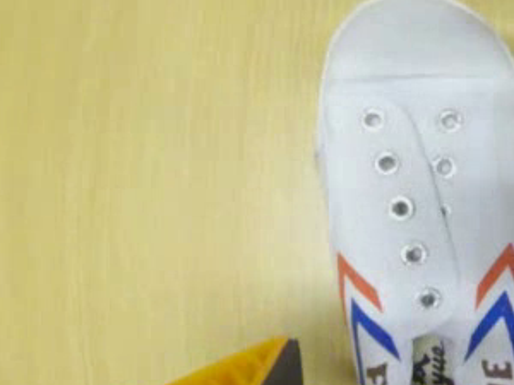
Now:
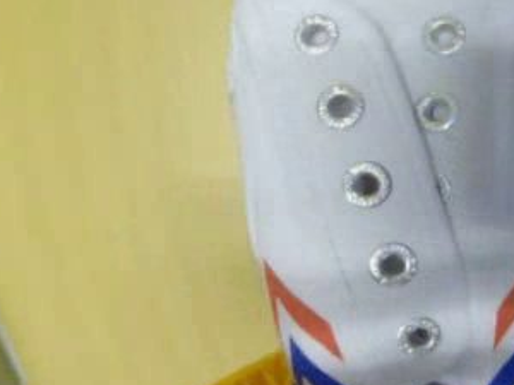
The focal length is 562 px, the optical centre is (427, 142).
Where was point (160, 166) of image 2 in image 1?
[89, 209]
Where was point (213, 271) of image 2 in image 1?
[113, 317]
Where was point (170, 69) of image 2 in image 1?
[119, 120]
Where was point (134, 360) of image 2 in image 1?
[31, 381]
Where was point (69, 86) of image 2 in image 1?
[33, 117]
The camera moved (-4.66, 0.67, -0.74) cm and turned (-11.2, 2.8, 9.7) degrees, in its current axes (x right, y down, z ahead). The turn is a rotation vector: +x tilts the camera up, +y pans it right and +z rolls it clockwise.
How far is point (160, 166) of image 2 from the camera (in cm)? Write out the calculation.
Match in image 1: (89, 209)
Lens distortion: too large to triangulate
Estimated depth ≈ 24.5 cm
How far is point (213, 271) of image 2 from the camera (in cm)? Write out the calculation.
Match in image 1: (113, 317)
Lens distortion: too large to triangulate
Estimated depth ≈ 24.6 cm
